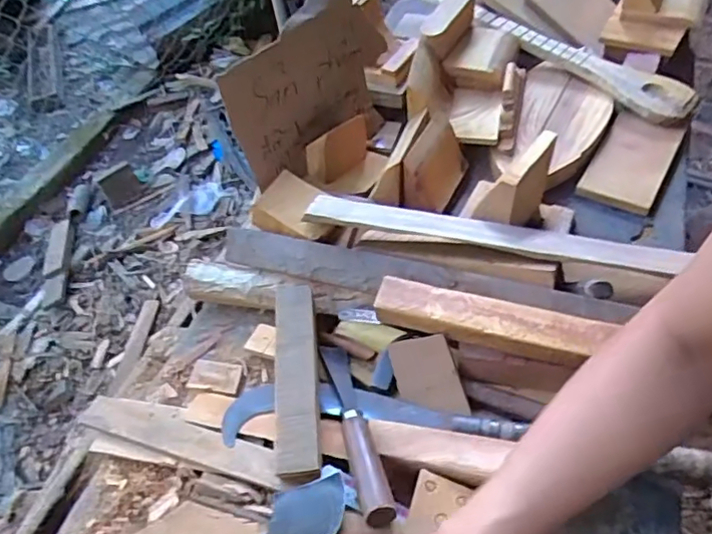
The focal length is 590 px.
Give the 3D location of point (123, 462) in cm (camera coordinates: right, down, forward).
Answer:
(-27.6, 23.2, 70.0)

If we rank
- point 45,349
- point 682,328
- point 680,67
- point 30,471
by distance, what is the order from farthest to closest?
point 45,349 → point 30,471 → point 680,67 → point 682,328

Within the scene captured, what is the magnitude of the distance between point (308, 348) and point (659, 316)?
17.67 inches

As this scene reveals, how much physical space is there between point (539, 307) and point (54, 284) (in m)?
1.347

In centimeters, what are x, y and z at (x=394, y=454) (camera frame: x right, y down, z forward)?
(4.2, 20.5, 64.4)

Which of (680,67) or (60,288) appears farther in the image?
(60,288)

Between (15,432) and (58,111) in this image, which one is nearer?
(15,432)

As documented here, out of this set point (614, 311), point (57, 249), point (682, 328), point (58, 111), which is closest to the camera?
point (682, 328)

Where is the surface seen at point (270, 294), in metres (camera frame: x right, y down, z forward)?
(-0.121, 0.039, 0.830)

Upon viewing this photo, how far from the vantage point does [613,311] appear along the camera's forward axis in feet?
2.258

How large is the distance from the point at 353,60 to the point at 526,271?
1.678 ft

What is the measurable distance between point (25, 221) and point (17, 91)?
805mm

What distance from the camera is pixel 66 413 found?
1375mm

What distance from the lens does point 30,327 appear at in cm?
153.2

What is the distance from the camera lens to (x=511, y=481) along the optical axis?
1.264 ft

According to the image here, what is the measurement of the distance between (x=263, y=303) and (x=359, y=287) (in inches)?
5.76

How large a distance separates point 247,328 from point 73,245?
111.3cm

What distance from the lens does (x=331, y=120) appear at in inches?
41.30

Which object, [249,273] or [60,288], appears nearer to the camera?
[249,273]

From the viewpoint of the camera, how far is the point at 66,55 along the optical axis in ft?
8.153

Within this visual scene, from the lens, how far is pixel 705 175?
1.903 metres

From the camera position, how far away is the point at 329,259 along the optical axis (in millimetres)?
804

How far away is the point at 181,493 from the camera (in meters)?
0.664
